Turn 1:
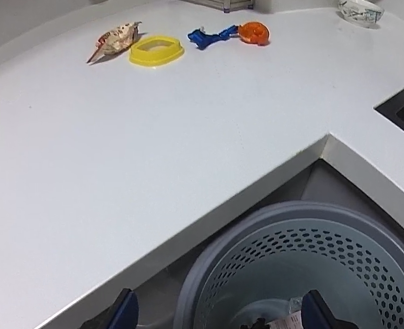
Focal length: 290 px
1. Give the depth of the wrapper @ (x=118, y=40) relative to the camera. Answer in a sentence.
The wrapper @ (x=118, y=40) is at a depth of 0.413 m.
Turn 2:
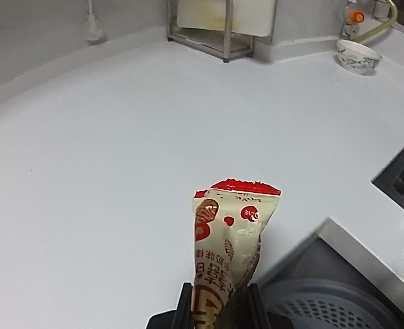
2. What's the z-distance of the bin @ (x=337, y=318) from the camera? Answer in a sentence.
The camera sees the bin @ (x=337, y=318) at a depth of 0.299 m.
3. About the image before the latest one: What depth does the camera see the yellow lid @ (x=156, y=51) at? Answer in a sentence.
The range from the camera to the yellow lid @ (x=156, y=51) is 0.362 m.
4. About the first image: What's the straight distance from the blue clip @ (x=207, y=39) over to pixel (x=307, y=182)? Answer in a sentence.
The blue clip @ (x=207, y=39) and pixel (x=307, y=182) are 0.250 m apart.
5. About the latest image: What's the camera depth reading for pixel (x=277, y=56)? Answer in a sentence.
The distance between the lens and pixel (x=277, y=56) is 0.583 m.
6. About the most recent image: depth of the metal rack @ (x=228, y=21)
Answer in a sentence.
In camera coordinates, the metal rack @ (x=228, y=21) has a depth of 0.507 m.
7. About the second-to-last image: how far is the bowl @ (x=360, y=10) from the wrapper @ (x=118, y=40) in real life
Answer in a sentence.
Taking depth into account, the wrapper @ (x=118, y=40) and the bowl @ (x=360, y=10) are 0.510 m apart.
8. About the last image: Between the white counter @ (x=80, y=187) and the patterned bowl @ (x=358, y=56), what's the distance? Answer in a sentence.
The 3D distance between the white counter @ (x=80, y=187) and the patterned bowl @ (x=358, y=56) comes to 0.604 m.
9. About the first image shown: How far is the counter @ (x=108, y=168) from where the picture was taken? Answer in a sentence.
The counter @ (x=108, y=168) has a depth from the camera of 0.238 m.
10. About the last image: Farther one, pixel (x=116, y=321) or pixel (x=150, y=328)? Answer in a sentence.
Seen from the camera, of pixel (x=116, y=321) and pixel (x=150, y=328) the further one is pixel (x=116, y=321).
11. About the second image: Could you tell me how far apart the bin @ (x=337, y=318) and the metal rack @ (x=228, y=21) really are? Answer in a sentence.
The distance of the bin @ (x=337, y=318) from the metal rack @ (x=228, y=21) is about 0.533 m.
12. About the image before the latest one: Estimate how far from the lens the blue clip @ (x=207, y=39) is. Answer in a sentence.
From the lens, the blue clip @ (x=207, y=39) is about 0.402 m away.
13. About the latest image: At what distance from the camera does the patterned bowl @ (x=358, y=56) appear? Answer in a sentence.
The patterned bowl @ (x=358, y=56) lies at roughly 0.545 m from the camera.
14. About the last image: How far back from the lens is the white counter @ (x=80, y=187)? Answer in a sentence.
The white counter @ (x=80, y=187) lies at roughly 0.302 m from the camera.
